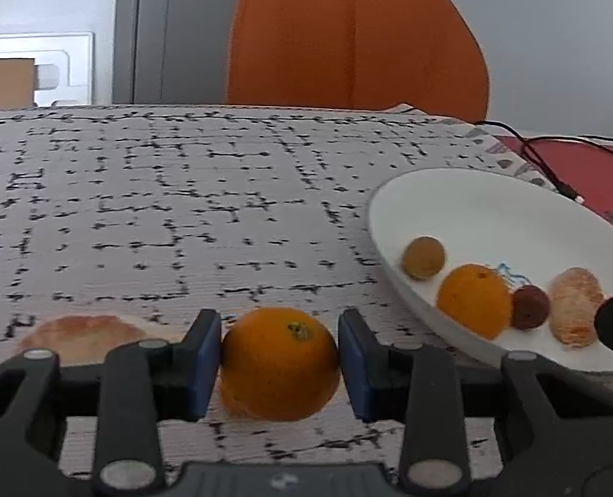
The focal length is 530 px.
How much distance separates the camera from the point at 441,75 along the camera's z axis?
81.9cm

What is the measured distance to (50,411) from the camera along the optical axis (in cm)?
8.0

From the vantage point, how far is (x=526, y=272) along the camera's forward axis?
332mm

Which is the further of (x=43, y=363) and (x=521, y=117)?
(x=521, y=117)

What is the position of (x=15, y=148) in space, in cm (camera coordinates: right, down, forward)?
(-23.1, -7.5, 36.3)

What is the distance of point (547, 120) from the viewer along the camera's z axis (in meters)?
1.058

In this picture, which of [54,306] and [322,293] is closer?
[54,306]

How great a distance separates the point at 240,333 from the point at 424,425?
0.068 m

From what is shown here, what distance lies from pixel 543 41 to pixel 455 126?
2.190 ft

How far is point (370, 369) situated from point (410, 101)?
31.26 inches

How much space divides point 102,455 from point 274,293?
21.6 centimetres

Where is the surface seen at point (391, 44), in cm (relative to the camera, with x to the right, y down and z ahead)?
(14.2, -33.2, 80.5)

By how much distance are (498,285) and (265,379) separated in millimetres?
165

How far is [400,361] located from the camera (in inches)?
4.19

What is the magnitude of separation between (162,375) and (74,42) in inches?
63.96

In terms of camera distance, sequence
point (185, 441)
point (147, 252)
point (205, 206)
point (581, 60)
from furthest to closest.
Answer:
point (581, 60), point (205, 206), point (147, 252), point (185, 441)

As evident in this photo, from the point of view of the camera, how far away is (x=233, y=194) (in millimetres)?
358

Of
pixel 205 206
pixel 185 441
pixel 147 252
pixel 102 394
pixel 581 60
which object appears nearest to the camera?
pixel 102 394

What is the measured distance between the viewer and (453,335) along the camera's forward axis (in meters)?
0.236

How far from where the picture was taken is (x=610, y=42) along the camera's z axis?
0.850 metres

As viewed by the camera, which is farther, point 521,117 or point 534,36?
point 521,117

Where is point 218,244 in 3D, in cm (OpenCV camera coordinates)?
(-5.2, -0.2, 30.4)

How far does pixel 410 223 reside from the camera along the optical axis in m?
0.328
